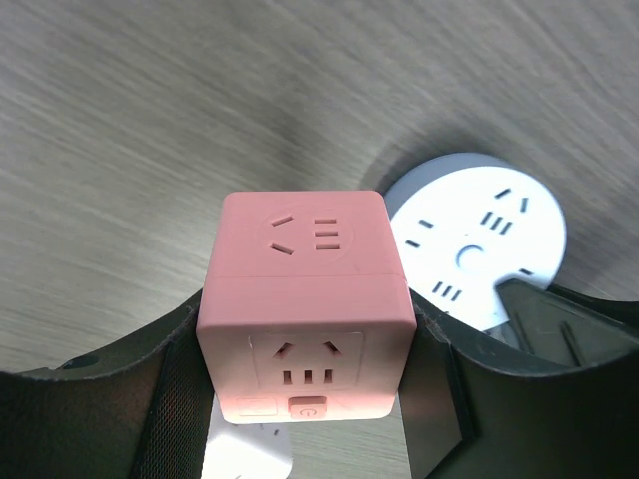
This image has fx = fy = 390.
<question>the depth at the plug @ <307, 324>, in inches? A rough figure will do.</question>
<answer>Close to 4 inches.</answer>
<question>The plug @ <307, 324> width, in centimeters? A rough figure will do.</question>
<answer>Something like 6 centimeters.</answer>
